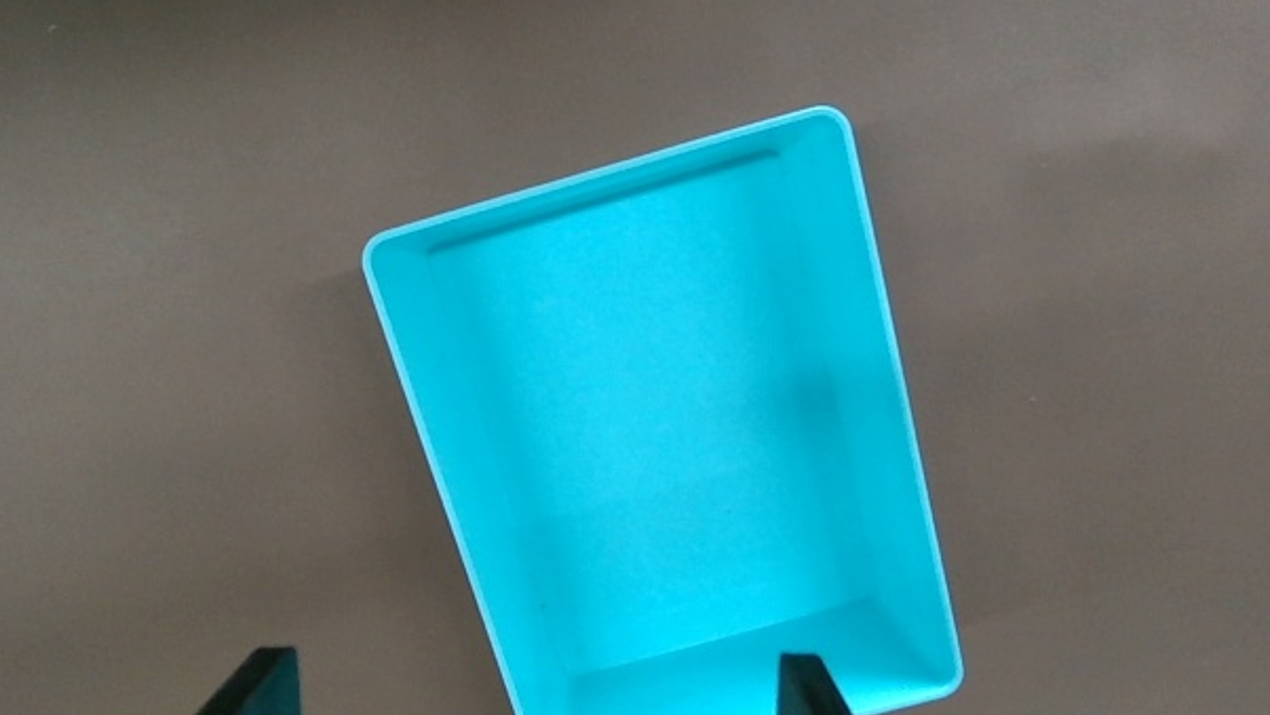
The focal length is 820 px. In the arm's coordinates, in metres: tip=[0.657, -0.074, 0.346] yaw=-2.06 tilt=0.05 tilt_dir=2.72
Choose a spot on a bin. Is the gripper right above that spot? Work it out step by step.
Bin: at (661, 456)
Going straight down, the gripper lands at: (574, 378)
Error right in the image ≈ 0.053 m
Error up in the image ≈ -0.051 m
Image right, in the arm's axes = (cos(yaw), sin(yaw)) = (cos(-2.06), sin(-2.06)) = (-0.470, -0.883)
Image up, in the arm's axes = (-sin(yaw), cos(yaw)) = (0.883, -0.470)
Move = error right · image right + error up · image up = 0.053 · (-0.470, -0.883) + (-0.051) · (0.883, -0.470) = (-0.070, -0.023) m
Target = tip + move = (0.657, -0.074) + (-0.070, -0.023) = (0.587, -0.097) m
Distance to move = √((-0.070)² + (-0.023)²) = 0.074 m
Lined up (within 0.02 m)? 0.074 ≥ 0.02, so no
